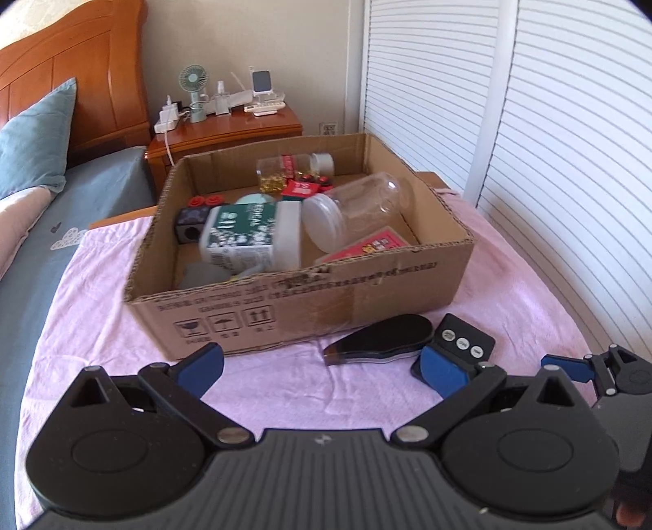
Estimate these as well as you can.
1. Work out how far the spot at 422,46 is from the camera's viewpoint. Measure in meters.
Approximately 0.65 meters.
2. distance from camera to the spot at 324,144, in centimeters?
Estimated at 37 centimeters.
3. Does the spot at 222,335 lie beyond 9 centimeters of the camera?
yes
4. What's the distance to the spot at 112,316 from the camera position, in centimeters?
The depth is 25 centimeters.
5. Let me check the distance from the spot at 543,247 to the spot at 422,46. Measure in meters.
Estimated: 0.65 meters.
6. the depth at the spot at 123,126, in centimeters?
79 centimeters.
